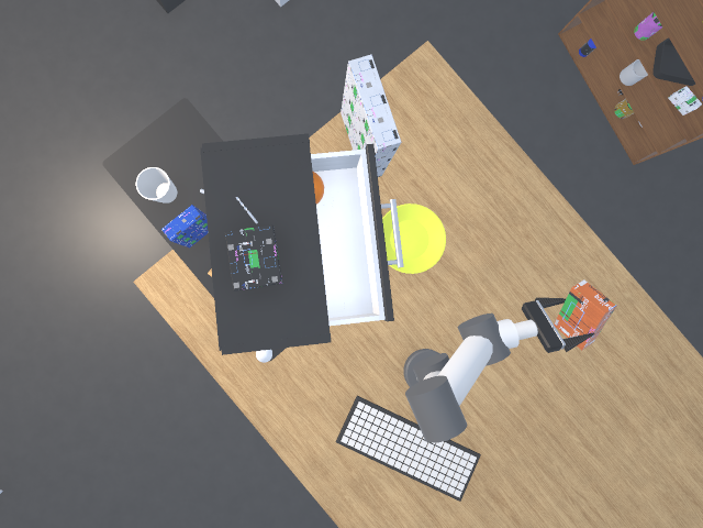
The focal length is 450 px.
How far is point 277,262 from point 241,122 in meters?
1.472

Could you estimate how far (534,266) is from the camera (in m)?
1.249

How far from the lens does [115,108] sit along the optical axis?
75.44 inches

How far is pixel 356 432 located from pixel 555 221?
781 millimetres

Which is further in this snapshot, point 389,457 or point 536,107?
point 536,107

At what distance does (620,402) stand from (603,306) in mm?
388

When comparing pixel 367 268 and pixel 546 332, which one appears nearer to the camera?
pixel 367 268

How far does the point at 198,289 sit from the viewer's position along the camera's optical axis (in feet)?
3.841

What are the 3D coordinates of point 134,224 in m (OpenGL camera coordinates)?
(-0.929, 0.166, -1.892)

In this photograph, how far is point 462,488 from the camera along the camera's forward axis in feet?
3.868

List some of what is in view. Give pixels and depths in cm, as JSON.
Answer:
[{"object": "box", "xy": [368, 112], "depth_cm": 95.0}, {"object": "cup", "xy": [156, 185], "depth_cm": 116.2}, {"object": "plate", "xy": [415, 238], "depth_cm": 122.3}]

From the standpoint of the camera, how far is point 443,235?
1210mm

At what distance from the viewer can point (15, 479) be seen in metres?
1.790

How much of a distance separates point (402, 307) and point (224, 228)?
2.091 ft

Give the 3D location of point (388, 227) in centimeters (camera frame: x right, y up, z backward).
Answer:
(9.7, 9.8, -121.3)

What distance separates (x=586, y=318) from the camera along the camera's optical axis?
3.525ft

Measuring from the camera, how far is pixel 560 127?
2.076 metres
